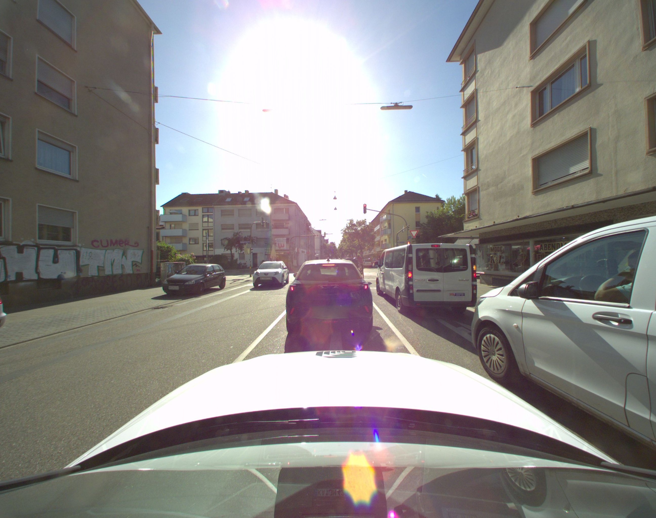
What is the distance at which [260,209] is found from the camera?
1875 inches

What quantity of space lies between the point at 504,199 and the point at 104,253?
63.4ft

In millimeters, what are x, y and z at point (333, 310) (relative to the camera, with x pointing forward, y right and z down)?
(4593, 19, 979)

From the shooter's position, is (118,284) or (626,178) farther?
(118,284)

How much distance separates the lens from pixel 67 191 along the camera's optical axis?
10079mm

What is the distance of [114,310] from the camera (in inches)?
314

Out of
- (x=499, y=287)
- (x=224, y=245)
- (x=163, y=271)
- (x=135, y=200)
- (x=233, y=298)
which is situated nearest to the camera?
(x=499, y=287)

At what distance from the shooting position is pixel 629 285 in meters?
1.76

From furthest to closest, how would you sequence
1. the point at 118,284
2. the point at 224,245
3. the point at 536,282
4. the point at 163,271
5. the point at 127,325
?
1. the point at 224,245
2. the point at 163,271
3. the point at 118,284
4. the point at 127,325
5. the point at 536,282

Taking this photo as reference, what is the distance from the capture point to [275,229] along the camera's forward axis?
46085 mm

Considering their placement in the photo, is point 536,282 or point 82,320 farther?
point 82,320

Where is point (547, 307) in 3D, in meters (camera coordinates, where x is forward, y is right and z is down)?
(2.36, 2.07, 0.47)

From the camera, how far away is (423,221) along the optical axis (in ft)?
154

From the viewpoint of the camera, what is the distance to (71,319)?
267 inches

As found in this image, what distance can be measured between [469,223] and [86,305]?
61.1 feet

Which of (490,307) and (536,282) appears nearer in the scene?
(536,282)

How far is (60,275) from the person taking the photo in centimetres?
974

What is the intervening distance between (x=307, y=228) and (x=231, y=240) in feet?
87.0

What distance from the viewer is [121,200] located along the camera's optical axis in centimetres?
1261

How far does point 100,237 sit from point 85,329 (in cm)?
780

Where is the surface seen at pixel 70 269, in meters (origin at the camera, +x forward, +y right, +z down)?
(10.14, -10.82, 0.50)

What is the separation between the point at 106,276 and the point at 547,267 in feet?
52.4

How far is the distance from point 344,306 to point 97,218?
43.0ft
